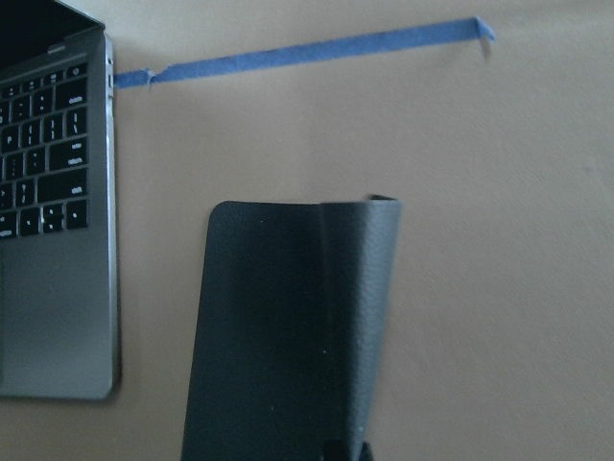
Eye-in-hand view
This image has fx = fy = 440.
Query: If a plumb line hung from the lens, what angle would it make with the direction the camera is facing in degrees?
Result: 21
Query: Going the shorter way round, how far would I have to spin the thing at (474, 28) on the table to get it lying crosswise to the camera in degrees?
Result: 2
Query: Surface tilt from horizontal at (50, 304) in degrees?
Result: 2
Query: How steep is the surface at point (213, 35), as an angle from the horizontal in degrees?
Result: 0
